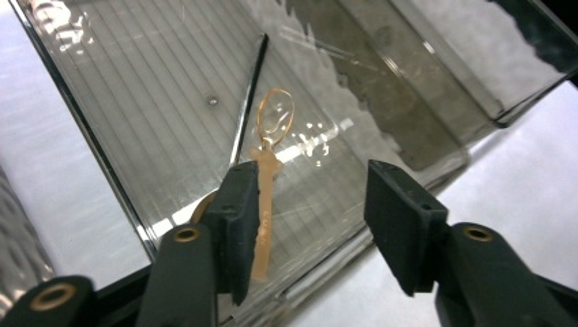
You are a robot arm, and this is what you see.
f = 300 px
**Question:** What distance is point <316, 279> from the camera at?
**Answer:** 7.3 in

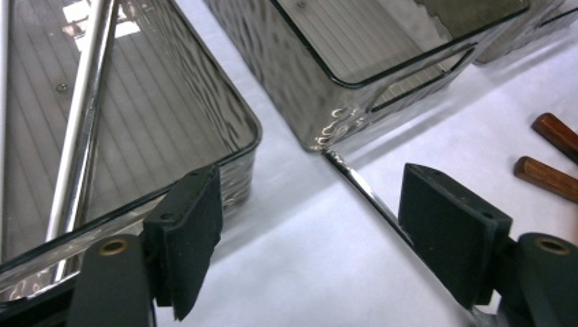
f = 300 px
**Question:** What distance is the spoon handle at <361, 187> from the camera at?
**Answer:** 8.0 in

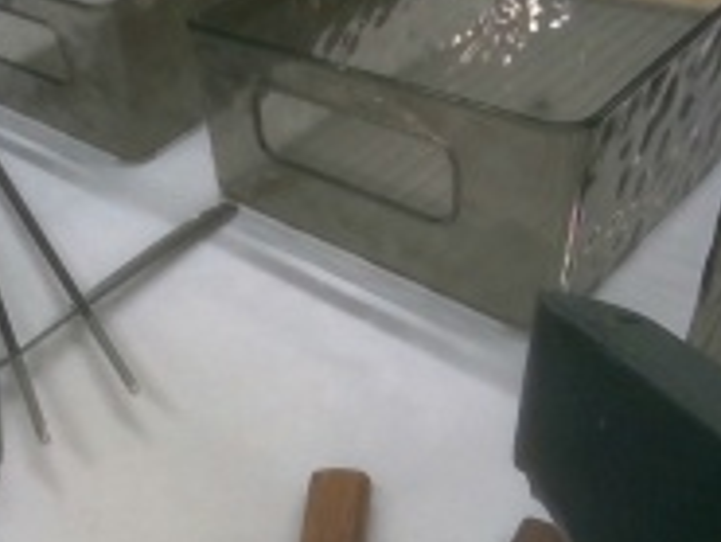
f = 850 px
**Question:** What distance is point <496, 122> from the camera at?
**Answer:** 9.6 in

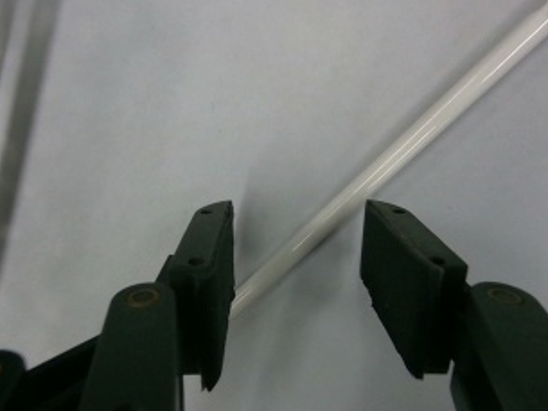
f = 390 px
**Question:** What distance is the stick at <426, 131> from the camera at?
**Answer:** 4.6 in

